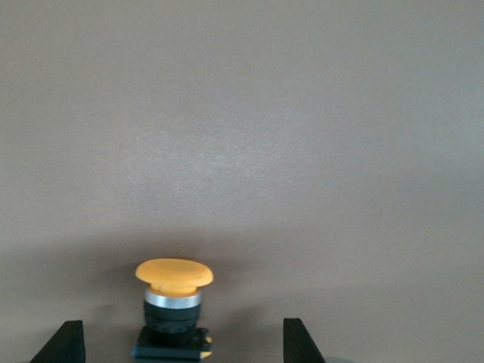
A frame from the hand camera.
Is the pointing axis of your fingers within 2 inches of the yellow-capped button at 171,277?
Yes.
